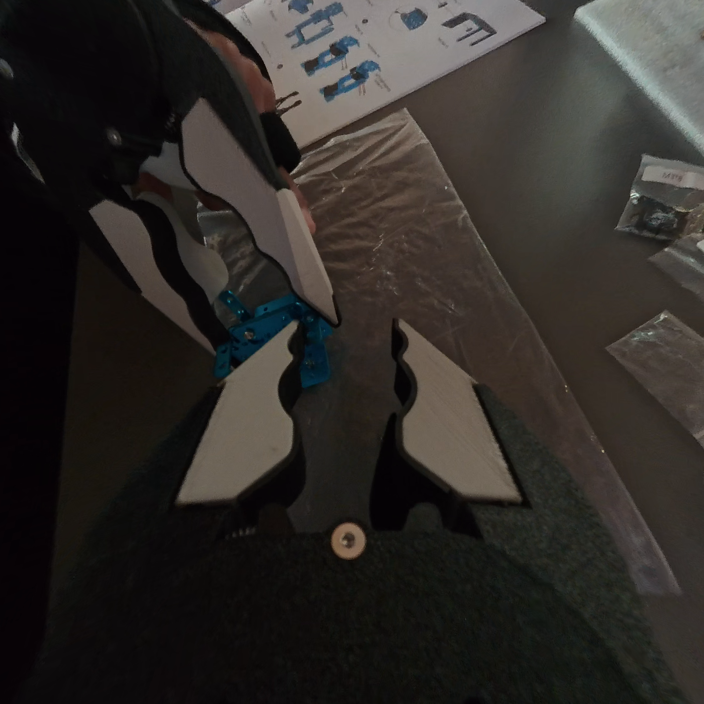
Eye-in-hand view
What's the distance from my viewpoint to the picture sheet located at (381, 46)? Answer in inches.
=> 9.9 in
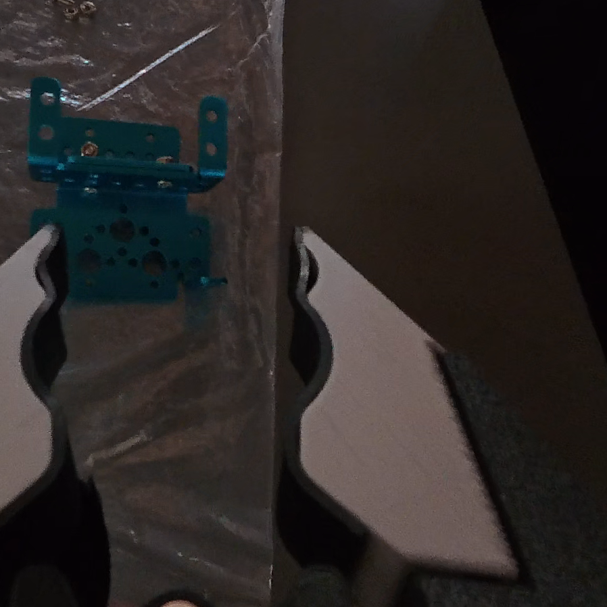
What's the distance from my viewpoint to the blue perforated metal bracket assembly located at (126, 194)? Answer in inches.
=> 6.5 in
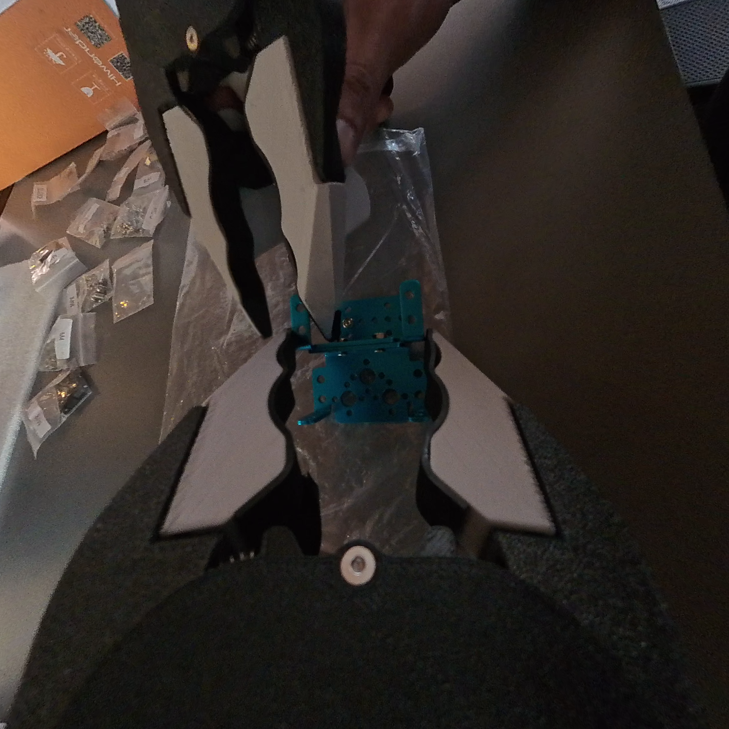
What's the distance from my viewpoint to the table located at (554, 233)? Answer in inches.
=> 6.1 in
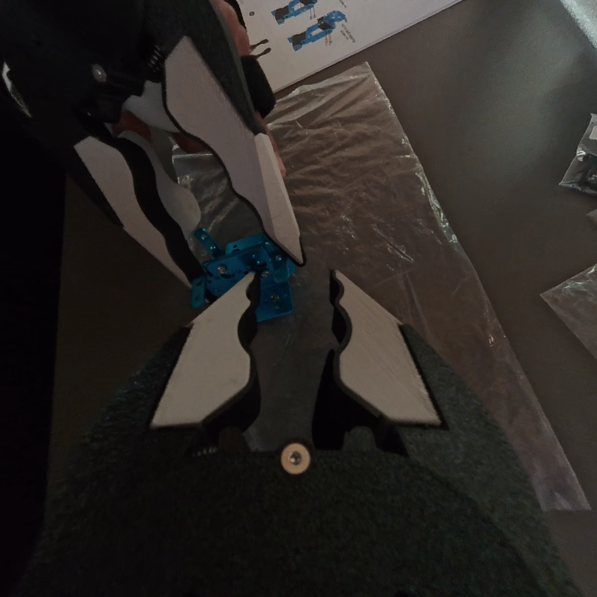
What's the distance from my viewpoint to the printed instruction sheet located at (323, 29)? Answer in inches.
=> 8.7 in
